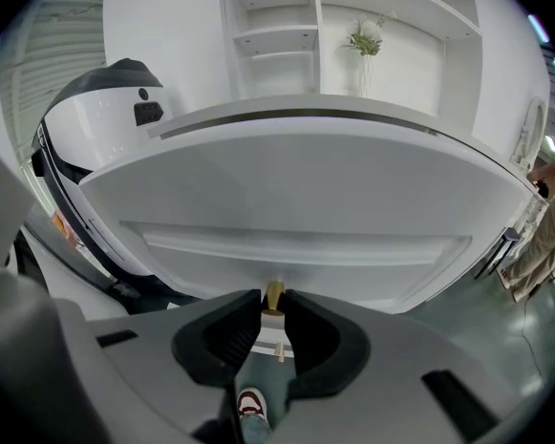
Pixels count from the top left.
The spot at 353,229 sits 7.7 cm from the camera.
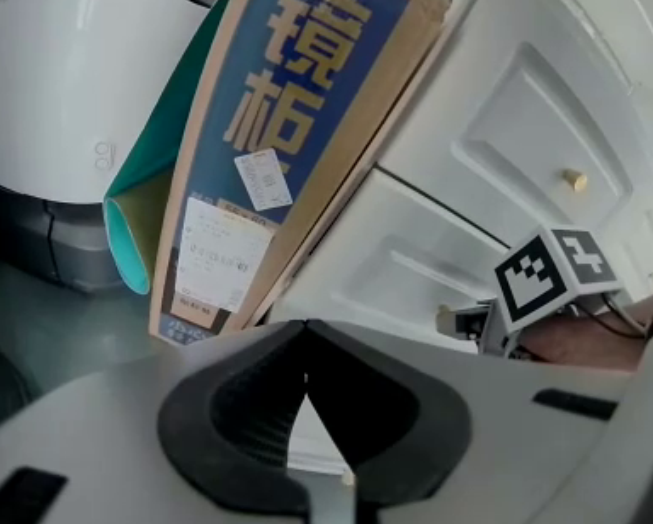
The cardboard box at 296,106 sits 17.9 cm from the camera.
